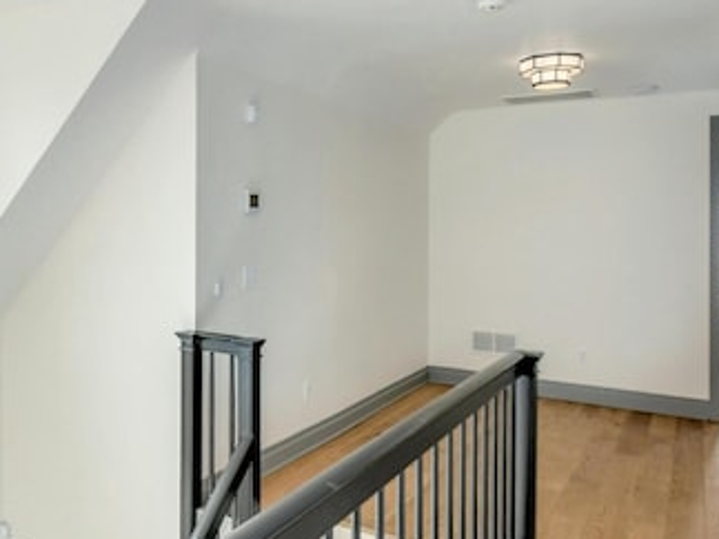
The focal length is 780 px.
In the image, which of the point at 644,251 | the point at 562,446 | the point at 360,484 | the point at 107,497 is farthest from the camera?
the point at 644,251

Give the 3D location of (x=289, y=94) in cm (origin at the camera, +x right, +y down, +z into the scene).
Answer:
(-42, -102, 459)

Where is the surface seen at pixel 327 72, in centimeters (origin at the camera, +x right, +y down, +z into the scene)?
(-20, -113, 455)

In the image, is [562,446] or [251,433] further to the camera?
[562,446]

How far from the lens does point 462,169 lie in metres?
6.58

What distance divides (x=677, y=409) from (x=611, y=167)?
71.9 inches

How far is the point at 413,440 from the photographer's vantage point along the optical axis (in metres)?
1.87

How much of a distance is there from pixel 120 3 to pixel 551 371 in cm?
447

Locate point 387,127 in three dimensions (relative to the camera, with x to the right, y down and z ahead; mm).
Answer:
(181, -1046, 5923)

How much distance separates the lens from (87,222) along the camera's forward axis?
399 centimetres

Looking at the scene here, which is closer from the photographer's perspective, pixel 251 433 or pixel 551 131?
pixel 251 433

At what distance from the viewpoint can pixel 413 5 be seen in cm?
352

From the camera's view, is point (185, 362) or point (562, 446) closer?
point (185, 362)

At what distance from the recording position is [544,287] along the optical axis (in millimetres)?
6348

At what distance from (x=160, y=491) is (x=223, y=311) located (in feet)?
3.19

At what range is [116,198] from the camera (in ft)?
12.8

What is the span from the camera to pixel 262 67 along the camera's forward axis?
165 inches

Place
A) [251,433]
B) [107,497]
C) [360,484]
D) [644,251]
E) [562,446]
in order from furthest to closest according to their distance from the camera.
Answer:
[644,251], [562,446], [107,497], [251,433], [360,484]

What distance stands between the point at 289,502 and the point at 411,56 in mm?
3509

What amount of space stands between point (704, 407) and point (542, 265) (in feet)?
4.96

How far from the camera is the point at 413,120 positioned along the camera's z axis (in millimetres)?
6124

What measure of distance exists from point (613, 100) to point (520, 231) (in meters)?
1.14

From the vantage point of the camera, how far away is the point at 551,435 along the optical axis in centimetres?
530
